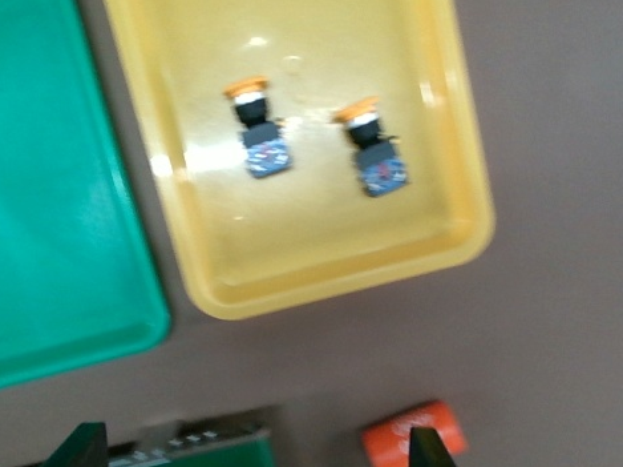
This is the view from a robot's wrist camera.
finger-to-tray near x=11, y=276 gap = 38cm.
